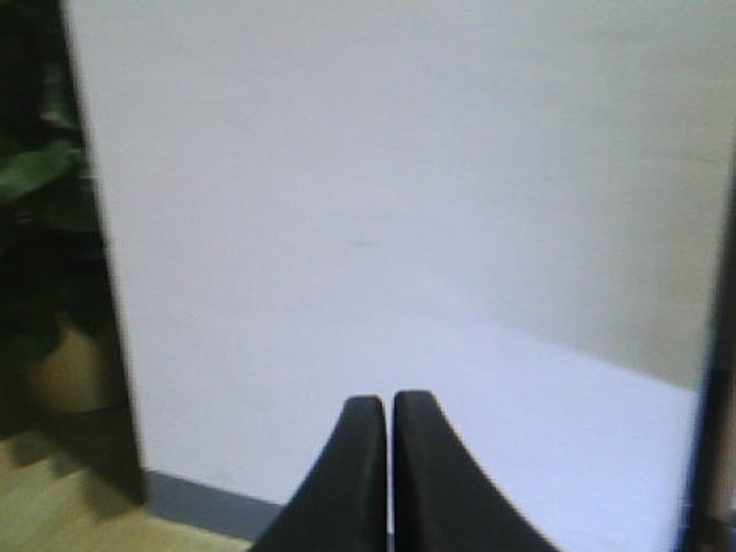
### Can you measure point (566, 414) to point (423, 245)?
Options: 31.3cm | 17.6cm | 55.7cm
31.3cm

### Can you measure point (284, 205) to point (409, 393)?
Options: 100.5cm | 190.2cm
100.5cm

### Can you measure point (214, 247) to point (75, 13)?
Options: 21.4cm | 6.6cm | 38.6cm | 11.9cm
38.6cm

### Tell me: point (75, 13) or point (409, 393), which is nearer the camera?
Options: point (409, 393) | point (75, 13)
point (409, 393)

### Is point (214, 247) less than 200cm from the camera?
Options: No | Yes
Yes

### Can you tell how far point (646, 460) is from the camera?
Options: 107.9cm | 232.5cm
107.9cm

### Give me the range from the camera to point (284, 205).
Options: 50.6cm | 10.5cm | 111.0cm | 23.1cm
111.0cm

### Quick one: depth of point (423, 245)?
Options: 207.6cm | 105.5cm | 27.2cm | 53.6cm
105.5cm

